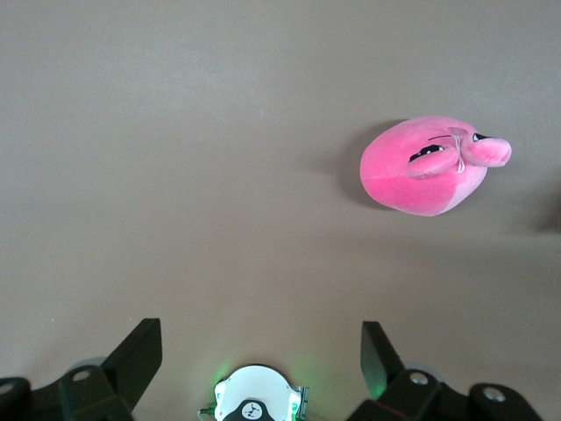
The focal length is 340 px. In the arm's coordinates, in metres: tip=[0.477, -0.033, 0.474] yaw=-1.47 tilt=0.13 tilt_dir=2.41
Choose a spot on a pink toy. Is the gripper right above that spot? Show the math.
Pink toy: pixel (425, 164)
Going straight down, the gripper lands at: (302, 204)
Error right in the picture: about 0.154 m
Error up in the picture: about 0.075 m
Picture right, in the arm's axes = (cos(yaw), sin(yaw)) = (cos(-1.47), sin(-1.47)) = (0.101, -0.995)
Picture up, in the arm's axes = (-sin(yaw), cos(yaw)) = (0.995, 0.101)
Move = error right * picture right + error up * picture up = 0.154 * (0.101, -0.995) + 0.075 * (0.995, 0.101) = (0.090, -0.146) m
Goal = tip + move = (0.477, -0.033) + (0.090, -0.146) = (0.567, -0.179) m
Distance to move = sqrt(0.090^2 + (-0.146)^2) = 0.172 m
Lined up (within 0.02 m)? 0.172 >= 0.02, so no
